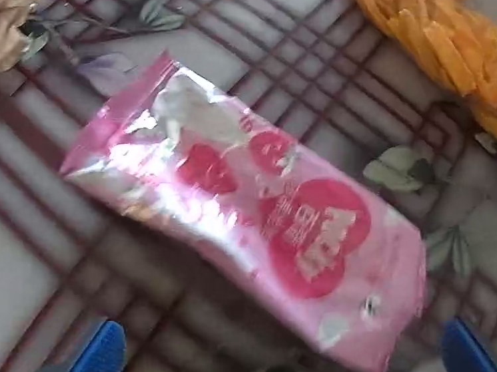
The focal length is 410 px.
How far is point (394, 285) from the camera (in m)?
0.17
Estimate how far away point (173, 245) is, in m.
0.17
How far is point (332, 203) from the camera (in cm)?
16.9
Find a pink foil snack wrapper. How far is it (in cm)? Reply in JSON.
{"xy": [174, 153], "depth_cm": 16.1}
